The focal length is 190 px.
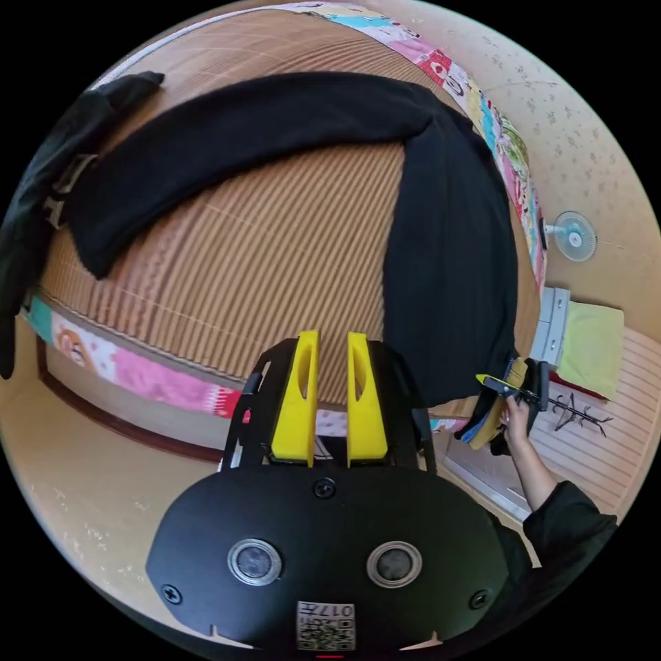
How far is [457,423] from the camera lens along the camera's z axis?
1.835ft

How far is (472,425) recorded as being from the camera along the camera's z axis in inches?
23.00

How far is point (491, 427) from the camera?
1.735 ft
